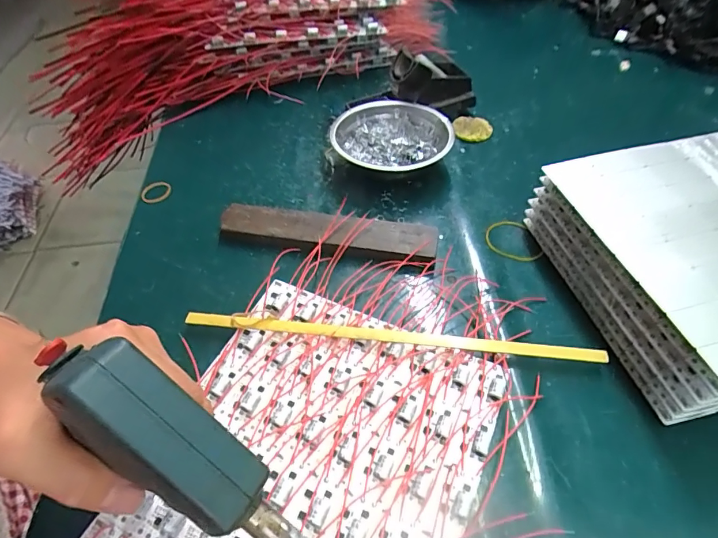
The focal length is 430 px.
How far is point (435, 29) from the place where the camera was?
63.2 centimetres

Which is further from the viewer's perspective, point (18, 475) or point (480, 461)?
point (480, 461)

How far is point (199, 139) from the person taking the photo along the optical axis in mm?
538

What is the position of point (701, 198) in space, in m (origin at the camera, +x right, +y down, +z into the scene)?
(0.266, -0.055, 0.334)

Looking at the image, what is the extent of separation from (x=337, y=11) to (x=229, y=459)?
0.62 metres

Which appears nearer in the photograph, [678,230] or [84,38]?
[678,230]

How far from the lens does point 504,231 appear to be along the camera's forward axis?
41.1 centimetres

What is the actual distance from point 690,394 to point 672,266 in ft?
0.27

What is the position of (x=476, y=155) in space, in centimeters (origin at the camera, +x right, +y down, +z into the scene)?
(13.6, -13.2, 49.8)

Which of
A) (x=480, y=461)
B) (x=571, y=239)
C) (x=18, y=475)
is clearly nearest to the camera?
(x=18, y=475)

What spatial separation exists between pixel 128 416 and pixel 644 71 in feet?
2.51

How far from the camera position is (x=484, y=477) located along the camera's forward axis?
0.27 metres

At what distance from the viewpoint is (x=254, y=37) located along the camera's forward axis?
589 mm

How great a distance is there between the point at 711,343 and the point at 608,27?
0.59 meters

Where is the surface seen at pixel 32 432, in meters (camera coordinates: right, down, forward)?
(-0.133, 0.066, 0.174)

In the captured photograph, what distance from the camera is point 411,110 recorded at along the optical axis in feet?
1.64

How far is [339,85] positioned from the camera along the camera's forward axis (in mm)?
631

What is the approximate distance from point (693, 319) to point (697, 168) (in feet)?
0.54

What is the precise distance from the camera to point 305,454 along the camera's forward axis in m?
0.28

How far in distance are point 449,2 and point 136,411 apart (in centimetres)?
67.9

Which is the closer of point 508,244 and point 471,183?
point 508,244

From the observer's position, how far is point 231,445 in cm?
16.2

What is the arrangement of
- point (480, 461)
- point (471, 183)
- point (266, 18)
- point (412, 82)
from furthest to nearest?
point (266, 18) > point (412, 82) > point (471, 183) > point (480, 461)
